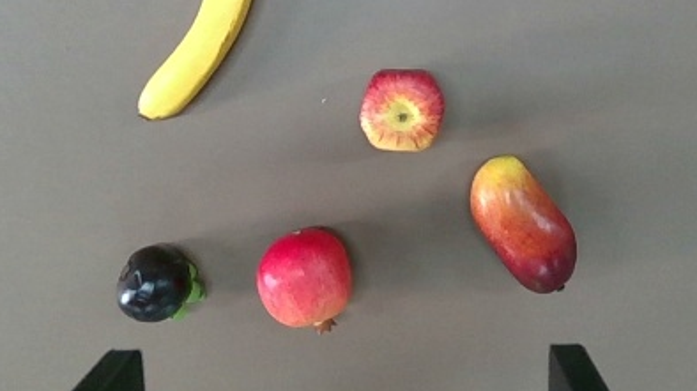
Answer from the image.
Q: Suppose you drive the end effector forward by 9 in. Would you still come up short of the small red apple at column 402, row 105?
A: Yes.
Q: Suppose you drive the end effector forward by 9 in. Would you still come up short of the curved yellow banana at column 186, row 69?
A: Yes.
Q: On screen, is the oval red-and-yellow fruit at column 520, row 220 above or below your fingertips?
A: Above.
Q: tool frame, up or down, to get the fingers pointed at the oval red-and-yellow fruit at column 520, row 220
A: Down.
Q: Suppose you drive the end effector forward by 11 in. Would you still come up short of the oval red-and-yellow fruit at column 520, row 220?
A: Yes.
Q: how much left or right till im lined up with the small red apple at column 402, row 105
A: Right 0.6 in.
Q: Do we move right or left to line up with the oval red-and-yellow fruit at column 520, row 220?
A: Right.
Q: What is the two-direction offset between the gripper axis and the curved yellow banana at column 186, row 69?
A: Left 6.1 in, up 2.2 in.
